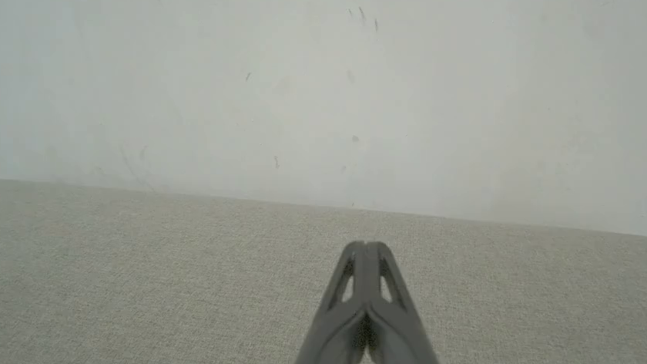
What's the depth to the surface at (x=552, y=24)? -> The surface at (x=552, y=24) sits about 0.458m away.
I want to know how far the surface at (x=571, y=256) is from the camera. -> Maybe 0.339m.
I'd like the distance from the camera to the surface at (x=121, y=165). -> It's roughly 0.717m from the lens.
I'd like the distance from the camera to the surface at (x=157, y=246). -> Its depth is about 0.374m.
